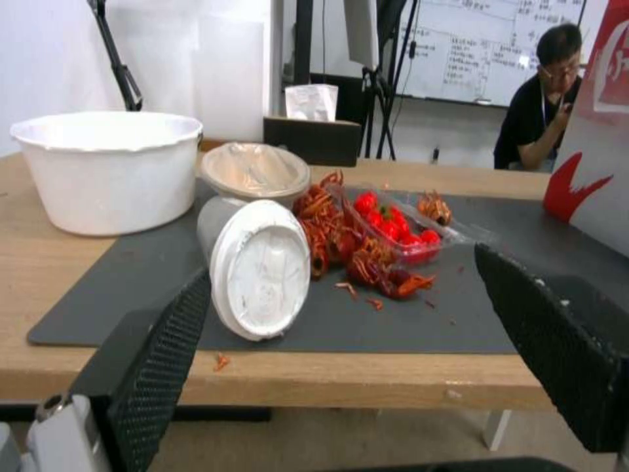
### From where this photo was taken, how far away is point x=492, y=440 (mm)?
Roughly 1134 mm.

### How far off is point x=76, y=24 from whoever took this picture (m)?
Roughly 0.728 m.

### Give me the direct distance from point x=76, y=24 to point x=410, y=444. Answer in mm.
Roughly 1351 mm.

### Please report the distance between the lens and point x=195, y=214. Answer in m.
Roughly 0.481 m.

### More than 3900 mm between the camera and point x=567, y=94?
No.

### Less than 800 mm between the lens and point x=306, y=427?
No.

